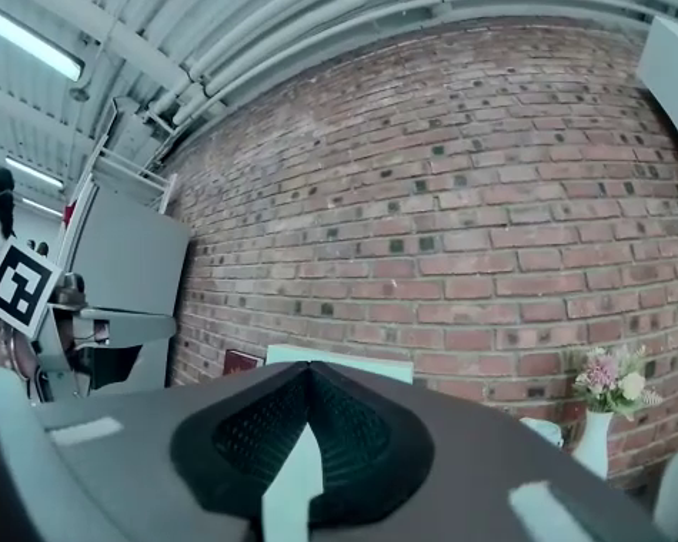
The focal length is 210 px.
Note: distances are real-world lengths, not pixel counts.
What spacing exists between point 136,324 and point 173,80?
2127 mm

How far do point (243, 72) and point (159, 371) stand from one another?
69.75 inches

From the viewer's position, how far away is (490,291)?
1.511 ft

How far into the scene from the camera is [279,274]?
0.72 meters

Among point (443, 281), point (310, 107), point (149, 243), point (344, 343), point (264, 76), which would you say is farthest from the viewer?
point (264, 76)

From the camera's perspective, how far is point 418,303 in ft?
1.72

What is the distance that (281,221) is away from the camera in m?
0.77

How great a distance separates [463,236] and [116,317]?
64.2cm

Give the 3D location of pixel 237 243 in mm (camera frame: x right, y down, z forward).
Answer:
(-434, -117, 853)

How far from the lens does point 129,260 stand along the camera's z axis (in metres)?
0.65

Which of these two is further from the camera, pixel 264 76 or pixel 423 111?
pixel 264 76

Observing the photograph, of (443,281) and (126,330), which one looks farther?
(443,281)

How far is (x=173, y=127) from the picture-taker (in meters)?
1.35

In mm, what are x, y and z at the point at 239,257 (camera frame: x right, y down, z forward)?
(-413, -53, 830)

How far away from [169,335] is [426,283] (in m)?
0.52

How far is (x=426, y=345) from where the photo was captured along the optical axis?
49.4cm

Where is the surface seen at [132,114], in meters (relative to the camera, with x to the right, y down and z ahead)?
(-1.914, -1.465, 1.162)

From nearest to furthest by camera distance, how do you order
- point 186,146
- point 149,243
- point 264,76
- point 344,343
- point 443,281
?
point 443,281, point 344,343, point 149,243, point 264,76, point 186,146

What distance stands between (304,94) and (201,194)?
2.806 feet

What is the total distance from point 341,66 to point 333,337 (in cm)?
130.5

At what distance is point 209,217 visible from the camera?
1012 mm

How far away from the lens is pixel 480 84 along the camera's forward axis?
1.792ft

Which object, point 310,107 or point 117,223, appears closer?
point 117,223
